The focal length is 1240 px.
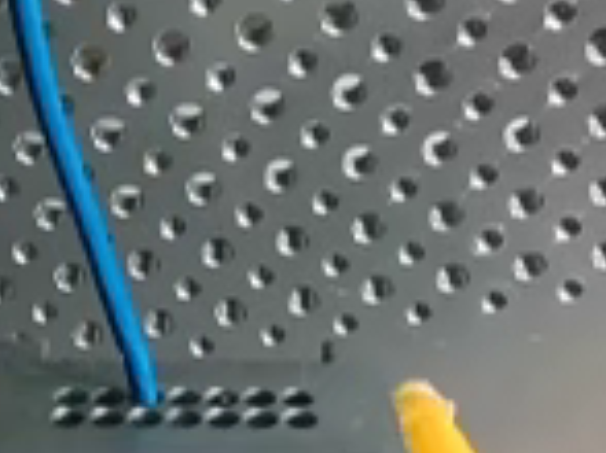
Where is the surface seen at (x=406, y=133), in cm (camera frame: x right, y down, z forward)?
(2.5, -2.3, 31.0)

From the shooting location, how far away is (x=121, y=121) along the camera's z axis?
0.303 metres

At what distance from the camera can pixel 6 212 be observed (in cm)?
31.3

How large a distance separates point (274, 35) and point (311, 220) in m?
0.053

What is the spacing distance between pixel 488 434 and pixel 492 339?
3.4cm

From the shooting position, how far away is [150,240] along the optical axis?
32.1 centimetres

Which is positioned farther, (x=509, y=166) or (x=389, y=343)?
(x=389, y=343)

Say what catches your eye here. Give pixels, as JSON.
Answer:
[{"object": "blue cable", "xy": [43, 80]}, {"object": "connector", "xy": [179, 430]}]

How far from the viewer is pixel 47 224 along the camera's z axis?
318 millimetres

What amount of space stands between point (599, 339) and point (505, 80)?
8.6cm

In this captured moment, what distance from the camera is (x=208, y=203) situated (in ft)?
1.038

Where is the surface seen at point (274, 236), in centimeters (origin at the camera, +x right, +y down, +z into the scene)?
(-0.8, 0.3, 32.4)

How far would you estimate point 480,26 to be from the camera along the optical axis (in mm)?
298

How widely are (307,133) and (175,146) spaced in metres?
0.033

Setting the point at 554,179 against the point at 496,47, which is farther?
the point at 554,179

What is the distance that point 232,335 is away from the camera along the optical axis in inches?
13.36

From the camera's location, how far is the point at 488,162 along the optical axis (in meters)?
0.317

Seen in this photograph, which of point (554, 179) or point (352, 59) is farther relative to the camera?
point (554, 179)
